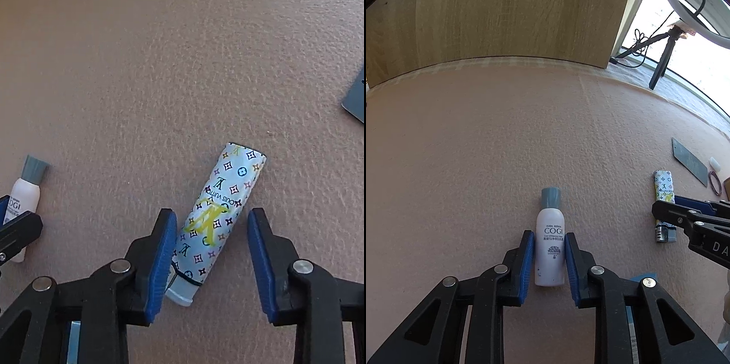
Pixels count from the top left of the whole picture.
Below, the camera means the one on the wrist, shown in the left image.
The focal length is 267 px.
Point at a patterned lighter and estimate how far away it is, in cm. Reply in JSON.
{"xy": [218, 220], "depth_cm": 11.2}
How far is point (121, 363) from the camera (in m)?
0.04
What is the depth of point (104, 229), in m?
0.14
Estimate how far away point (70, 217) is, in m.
0.14
